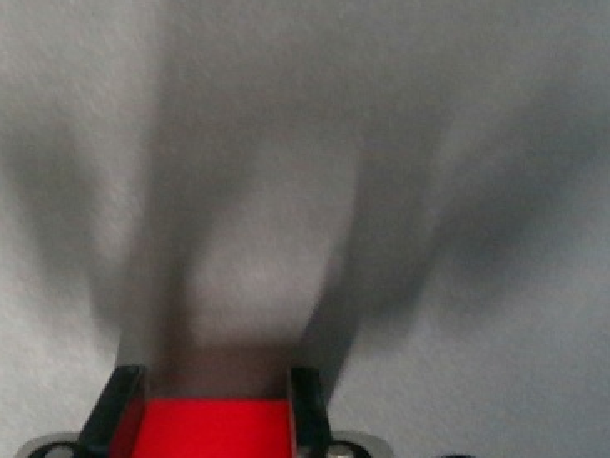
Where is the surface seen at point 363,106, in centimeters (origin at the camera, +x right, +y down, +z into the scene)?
(1.1, -2.4, 12.7)

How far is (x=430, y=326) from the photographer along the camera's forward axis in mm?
152

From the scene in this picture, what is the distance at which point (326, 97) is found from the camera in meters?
0.125

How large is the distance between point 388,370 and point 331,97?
67mm

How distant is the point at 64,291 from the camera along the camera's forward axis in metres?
0.136

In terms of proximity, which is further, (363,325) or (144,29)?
(363,325)

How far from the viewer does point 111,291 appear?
0.452 ft

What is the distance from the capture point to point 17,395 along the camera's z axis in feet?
0.481

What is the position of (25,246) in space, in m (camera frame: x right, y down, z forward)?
(-0.058, 0.004, 0.130)

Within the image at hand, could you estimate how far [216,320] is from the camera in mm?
144

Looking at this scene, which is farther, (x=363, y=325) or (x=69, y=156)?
(x=363, y=325)

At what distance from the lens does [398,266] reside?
144 millimetres

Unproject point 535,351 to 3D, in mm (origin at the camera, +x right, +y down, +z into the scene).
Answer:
(53, 28, 158)

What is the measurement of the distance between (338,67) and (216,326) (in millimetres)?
63

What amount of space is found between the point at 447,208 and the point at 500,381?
0.162 feet

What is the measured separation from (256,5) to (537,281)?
8.7 centimetres

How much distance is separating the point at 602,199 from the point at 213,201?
8.2cm

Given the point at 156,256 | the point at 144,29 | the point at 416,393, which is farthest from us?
the point at 416,393

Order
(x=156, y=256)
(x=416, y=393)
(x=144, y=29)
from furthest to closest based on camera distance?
(x=416, y=393)
(x=156, y=256)
(x=144, y=29)

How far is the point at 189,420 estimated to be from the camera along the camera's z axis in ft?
0.458

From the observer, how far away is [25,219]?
0.128 m

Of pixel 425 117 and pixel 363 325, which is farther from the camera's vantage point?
pixel 363 325

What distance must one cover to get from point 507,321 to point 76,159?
0.102 m
